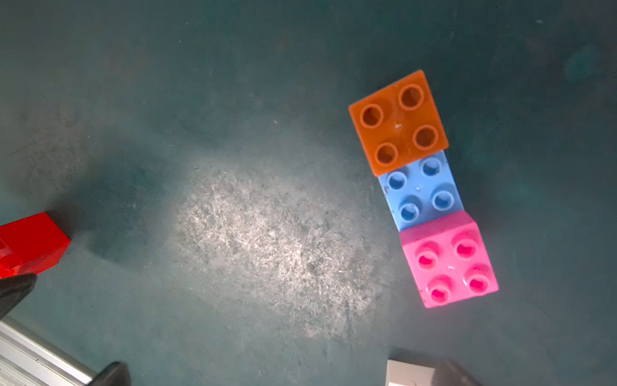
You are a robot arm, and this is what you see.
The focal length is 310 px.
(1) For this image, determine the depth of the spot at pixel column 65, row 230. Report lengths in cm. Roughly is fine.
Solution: 23cm
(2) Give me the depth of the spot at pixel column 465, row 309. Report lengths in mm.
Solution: 191mm
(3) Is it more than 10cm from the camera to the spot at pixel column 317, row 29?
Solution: Yes
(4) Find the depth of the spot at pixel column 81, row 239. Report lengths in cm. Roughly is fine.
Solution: 23cm
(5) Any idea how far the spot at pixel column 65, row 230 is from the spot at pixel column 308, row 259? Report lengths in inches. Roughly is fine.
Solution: 8in
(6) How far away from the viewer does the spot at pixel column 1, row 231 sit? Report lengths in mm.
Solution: 196mm
